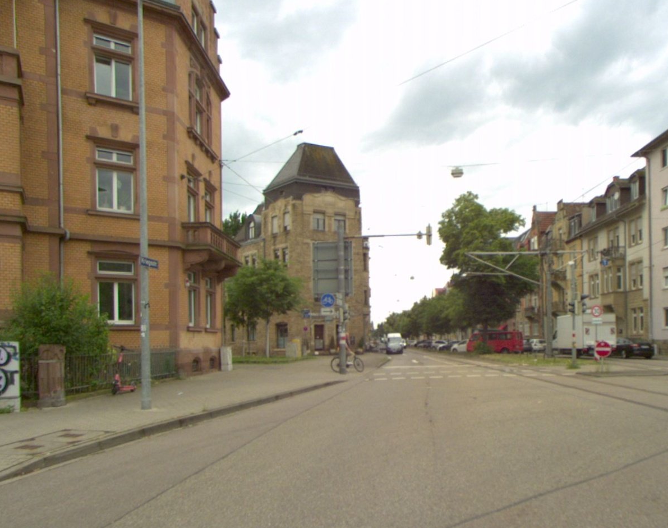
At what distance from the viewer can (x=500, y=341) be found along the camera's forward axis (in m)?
39.5

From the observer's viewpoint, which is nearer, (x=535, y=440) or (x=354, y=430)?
(x=535, y=440)

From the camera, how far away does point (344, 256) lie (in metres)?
22.3

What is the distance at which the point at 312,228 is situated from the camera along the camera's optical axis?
167 feet

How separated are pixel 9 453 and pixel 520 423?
27.4 ft

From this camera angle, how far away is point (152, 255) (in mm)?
18282

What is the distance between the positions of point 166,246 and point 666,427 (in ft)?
51.5

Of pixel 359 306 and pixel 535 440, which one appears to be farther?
pixel 359 306

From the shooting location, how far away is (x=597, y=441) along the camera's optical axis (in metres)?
7.21

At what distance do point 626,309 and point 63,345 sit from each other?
136 feet

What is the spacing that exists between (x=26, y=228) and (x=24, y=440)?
374 inches

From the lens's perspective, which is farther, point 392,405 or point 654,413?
point 392,405

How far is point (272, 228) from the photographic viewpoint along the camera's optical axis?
5385cm

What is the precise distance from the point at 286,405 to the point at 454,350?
41.8 meters

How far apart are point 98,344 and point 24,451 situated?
5393 millimetres

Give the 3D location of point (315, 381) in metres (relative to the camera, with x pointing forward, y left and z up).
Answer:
(18.29, 0.59, -4.30)

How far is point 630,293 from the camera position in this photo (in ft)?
130

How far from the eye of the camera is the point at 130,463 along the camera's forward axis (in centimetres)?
720

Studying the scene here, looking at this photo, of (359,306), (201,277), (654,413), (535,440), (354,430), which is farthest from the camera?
(359,306)

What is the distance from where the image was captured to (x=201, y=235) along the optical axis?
19.3 metres

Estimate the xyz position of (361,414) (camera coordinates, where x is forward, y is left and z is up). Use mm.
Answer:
(10916, -647, -3325)

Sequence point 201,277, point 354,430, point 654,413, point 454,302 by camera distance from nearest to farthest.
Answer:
point 354,430 → point 654,413 → point 201,277 → point 454,302

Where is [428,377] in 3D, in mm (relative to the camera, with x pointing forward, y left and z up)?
(21072, -4102, -4843)
